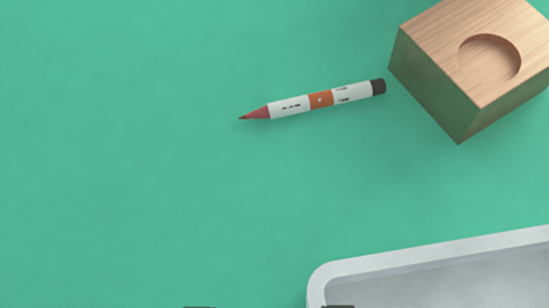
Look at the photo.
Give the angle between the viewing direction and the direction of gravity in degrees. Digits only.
26
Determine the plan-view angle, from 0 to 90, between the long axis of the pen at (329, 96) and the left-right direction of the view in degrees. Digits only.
13
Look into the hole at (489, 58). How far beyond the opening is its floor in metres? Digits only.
0.005
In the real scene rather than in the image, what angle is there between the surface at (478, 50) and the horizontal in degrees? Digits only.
0
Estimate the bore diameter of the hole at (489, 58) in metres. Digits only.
0.035
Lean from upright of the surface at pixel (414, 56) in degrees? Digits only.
0
